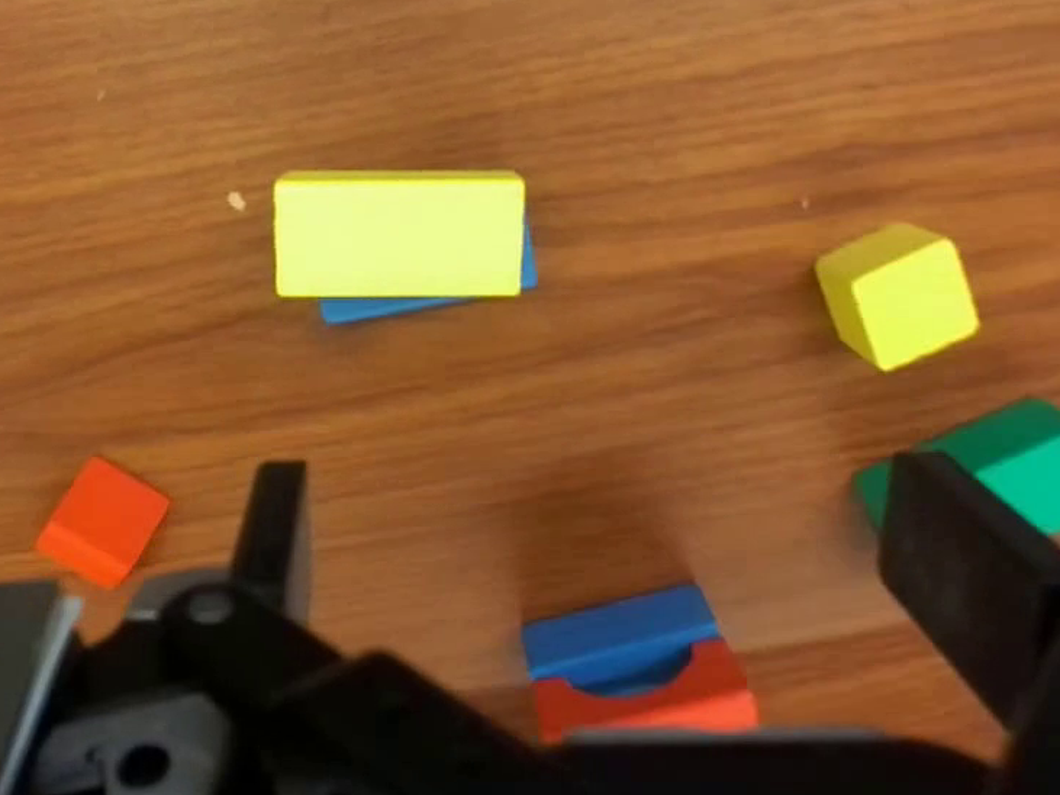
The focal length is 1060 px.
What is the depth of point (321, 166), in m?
0.308
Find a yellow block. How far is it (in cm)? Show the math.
Position in the image: (380, 232)
Opposite edges: (274, 234), (522, 234)
Span in pixels = 522 - 274 = 248 px
Physical span ≈ 6.2 cm
Depth = focal length * physical span / span in pixels = 1060 * 6.2 / 248 = 26.5 cm
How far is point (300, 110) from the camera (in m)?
0.303
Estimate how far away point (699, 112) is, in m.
0.302
